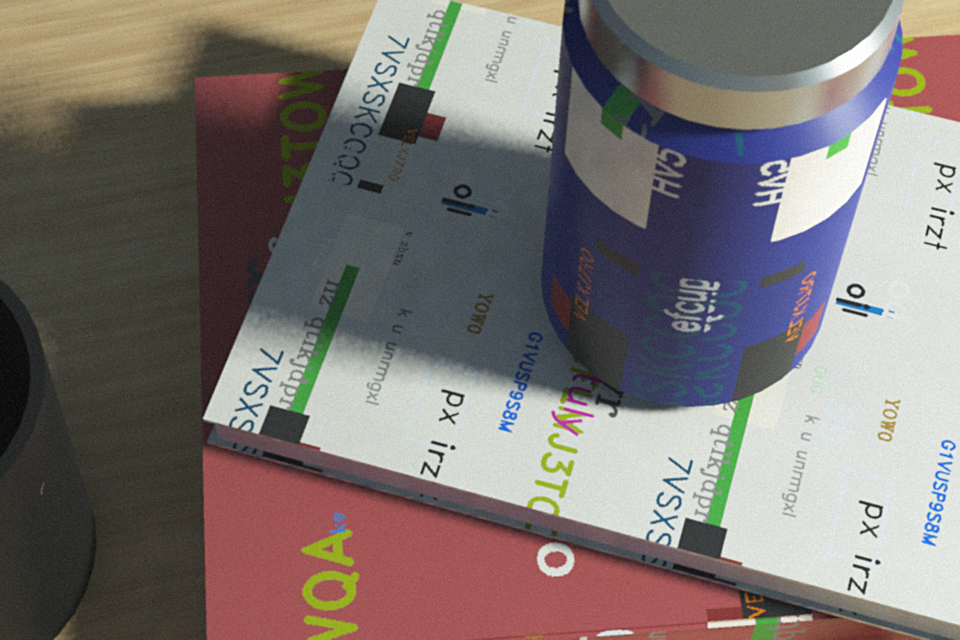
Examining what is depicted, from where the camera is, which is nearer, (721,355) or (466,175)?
(721,355)

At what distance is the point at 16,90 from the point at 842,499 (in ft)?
0.815

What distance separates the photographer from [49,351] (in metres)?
0.519

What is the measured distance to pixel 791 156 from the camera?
0.388 meters

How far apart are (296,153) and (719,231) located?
14.9cm

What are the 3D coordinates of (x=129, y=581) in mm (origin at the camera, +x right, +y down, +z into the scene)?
(-81, 61, 487)

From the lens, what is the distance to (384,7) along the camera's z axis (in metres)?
0.532

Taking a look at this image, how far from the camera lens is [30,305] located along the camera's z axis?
0.526 metres

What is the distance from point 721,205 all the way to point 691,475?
85mm

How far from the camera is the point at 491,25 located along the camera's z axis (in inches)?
20.85

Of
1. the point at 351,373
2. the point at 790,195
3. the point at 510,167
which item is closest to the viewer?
the point at 790,195

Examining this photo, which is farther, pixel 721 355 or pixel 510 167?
pixel 510 167

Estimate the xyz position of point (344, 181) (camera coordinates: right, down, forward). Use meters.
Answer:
(-0.033, -0.033, 0.503)

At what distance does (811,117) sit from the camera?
1.260 ft

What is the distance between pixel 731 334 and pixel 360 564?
97 mm

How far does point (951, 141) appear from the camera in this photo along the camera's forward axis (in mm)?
513

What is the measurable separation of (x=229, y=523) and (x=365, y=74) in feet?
0.399

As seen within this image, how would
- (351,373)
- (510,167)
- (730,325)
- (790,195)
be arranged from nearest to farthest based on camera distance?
(790,195) → (730,325) → (351,373) → (510,167)

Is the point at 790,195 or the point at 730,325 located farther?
the point at 730,325

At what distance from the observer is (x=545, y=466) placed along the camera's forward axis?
1.522 feet

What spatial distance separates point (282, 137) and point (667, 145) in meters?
0.160

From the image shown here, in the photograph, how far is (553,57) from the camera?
1.721ft

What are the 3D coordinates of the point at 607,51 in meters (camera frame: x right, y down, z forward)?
(0.023, -0.049, 0.386)
